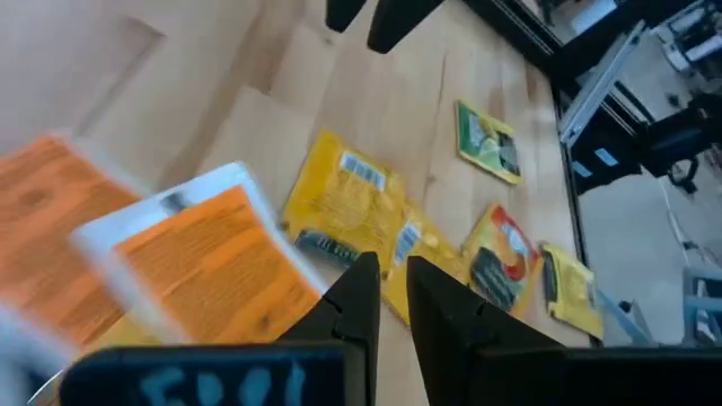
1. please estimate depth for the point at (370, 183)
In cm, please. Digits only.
22.1
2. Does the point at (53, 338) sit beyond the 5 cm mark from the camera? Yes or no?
yes
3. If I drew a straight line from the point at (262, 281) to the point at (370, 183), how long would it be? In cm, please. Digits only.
9.5
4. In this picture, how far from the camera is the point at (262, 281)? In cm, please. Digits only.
15.1
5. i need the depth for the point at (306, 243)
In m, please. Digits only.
0.183
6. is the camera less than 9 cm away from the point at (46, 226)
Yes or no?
no
